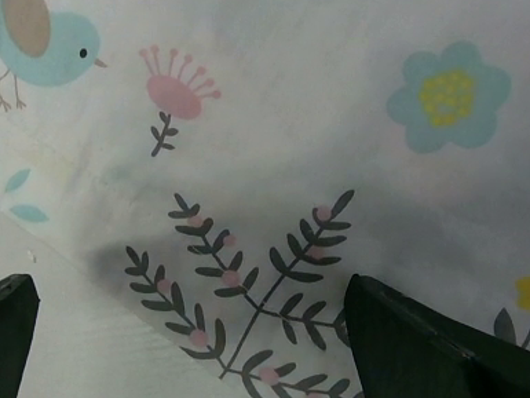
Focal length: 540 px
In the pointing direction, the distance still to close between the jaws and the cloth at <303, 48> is 3.8 centimeters.
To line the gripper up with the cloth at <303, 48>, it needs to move 2.9 centimeters right.
